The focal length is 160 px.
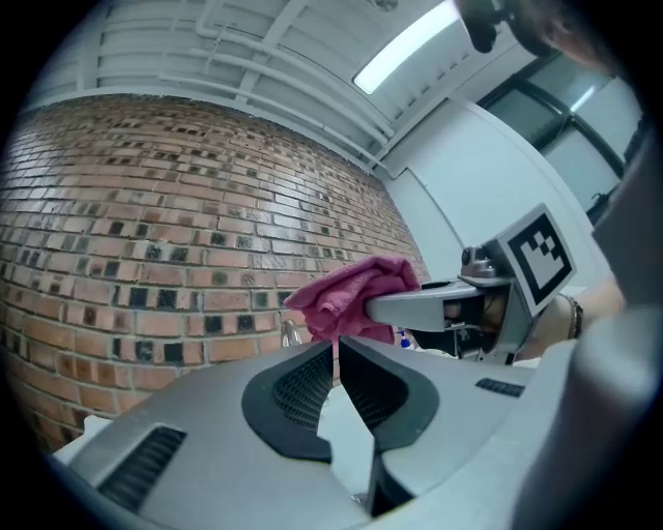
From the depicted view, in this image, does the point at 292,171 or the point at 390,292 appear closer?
the point at 390,292

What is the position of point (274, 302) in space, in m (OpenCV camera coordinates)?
(-0.174, 0.115, 0.425)

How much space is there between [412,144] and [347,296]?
2.21 metres

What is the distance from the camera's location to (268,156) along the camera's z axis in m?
0.71

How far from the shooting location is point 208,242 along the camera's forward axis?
37.4cm

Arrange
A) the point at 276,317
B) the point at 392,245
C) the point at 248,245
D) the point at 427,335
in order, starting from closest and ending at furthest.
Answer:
the point at 427,335 < the point at 276,317 < the point at 248,245 < the point at 392,245

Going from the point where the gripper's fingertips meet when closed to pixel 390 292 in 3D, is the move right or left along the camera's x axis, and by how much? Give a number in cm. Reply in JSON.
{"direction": "right", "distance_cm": 4.6}

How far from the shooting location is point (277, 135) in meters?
0.88

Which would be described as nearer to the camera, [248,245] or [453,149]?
[248,245]

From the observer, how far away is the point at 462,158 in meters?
1.09

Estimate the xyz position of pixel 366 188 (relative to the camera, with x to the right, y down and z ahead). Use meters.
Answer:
(0.287, -0.675, 1.326)

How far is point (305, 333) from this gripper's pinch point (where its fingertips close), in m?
0.38

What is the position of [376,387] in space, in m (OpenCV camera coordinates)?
(0.022, 0.066, 0.068)

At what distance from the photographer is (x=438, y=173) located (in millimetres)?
1291

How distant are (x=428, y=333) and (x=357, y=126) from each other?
2253 mm

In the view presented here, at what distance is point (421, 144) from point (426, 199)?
0.72 meters

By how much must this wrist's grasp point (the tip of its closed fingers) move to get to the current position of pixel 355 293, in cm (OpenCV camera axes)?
(1.1, -2.6, 2.6)

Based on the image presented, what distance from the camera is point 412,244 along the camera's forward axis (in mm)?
1401

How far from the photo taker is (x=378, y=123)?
132.7 cm

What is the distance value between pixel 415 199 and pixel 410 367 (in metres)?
1.83

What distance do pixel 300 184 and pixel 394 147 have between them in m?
1.75

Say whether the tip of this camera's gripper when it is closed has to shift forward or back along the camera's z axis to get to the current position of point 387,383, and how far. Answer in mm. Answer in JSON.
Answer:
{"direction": "back", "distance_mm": 49}

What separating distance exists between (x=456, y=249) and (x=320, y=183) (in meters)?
1.25

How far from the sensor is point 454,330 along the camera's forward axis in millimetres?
113

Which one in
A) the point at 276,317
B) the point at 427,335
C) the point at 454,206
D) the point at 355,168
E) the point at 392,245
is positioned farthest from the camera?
the point at 355,168

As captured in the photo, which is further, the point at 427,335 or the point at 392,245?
the point at 392,245

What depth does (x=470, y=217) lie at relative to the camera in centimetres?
107.3
